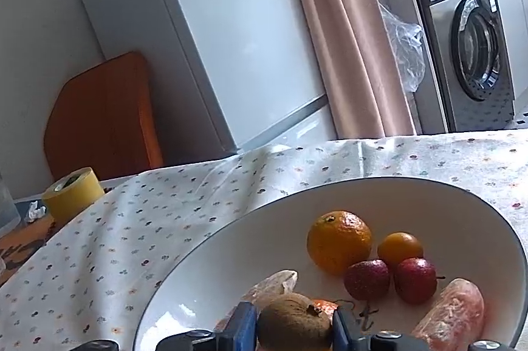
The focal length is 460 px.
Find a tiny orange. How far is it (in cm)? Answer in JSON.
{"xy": [400, 247], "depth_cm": 24.8}
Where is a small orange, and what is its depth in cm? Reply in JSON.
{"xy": [339, 239], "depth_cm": 26.2}
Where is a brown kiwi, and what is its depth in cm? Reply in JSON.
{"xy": [291, 326], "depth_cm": 12.2}
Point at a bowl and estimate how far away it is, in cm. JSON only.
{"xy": [467, 239], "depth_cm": 23.3}
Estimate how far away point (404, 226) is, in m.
0.273
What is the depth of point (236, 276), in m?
0.285
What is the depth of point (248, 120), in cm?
105.4
